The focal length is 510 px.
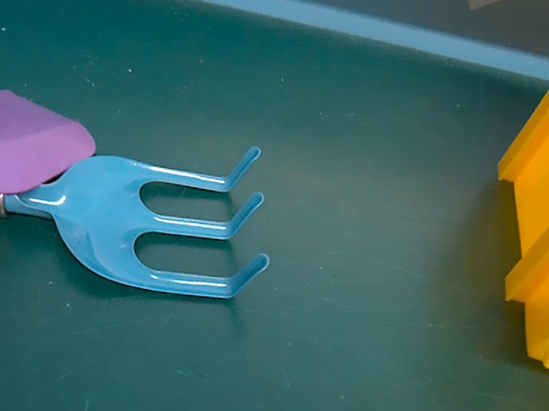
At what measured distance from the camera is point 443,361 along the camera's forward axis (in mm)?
215

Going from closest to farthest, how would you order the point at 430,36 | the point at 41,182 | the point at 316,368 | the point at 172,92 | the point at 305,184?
the point at 316,368, the point at 41,182, the point at 305,184, the point at 172,92, the point at 430,36

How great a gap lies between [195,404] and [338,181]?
0.15 meters

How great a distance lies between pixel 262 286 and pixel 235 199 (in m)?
0.05

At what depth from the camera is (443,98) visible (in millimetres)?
375

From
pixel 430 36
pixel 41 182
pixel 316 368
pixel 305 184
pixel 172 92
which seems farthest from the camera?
pixel 430 36

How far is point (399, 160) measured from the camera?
0.32m

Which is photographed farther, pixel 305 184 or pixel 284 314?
pixel 305 184

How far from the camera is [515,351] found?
0.23 metres

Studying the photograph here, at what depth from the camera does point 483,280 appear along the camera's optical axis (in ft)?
0.84

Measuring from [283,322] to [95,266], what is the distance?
8.1cm

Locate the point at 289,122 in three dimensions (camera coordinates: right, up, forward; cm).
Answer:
(0.7, 4.2, 31.9)

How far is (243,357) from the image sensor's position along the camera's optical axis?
0.19m

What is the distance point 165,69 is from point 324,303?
0.18 meters

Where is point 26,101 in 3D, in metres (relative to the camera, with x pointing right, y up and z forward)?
(-0.123, 0.046, 0.254)

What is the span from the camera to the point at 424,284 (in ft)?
0.81

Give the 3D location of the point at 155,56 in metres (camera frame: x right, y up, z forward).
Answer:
(-0.076, 0.083, 0.339)

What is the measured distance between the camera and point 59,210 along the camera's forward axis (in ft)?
0.69

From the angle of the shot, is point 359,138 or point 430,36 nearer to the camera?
point 359,138

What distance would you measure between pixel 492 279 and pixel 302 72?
6.92 inches

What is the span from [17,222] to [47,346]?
0.210 feet

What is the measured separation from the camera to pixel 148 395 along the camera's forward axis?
0.565 feet

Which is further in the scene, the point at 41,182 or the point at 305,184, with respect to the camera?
the point at 305,184
